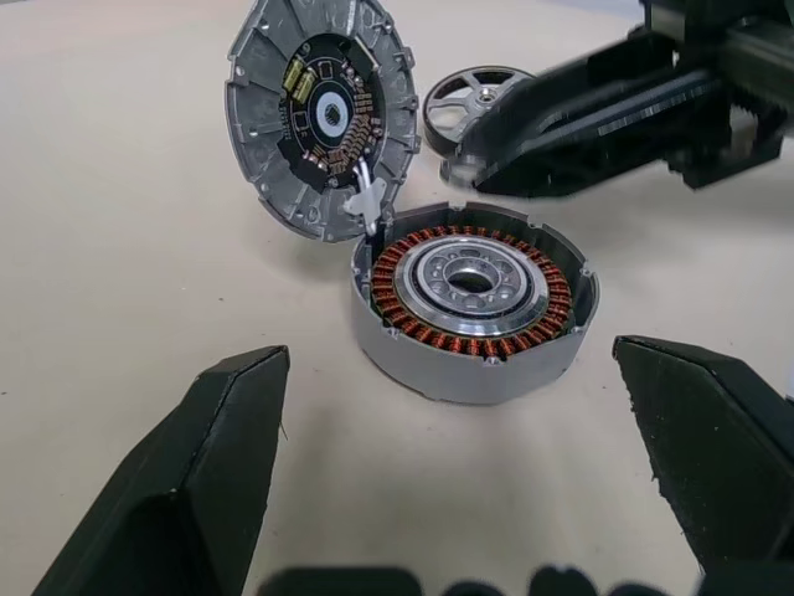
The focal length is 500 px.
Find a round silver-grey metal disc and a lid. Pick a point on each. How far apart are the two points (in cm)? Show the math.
Round silver-grey metal disc: pixel (473, 286), depth ≈ 18.0 cm
Lid: pixel (324, 102), depth ≈ 16.1 cm
Gap in the image plane ≈ 7.9 cm
Depth gap = 18.0 - 16.1 = 1.9 cm
Straight-line distance = √(gap in the image plane² + depth gap²) = √(7.9² + 1.9²) = 8.1 cm
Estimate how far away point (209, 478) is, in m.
0.065
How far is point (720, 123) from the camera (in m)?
0.144
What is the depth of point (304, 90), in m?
0.152
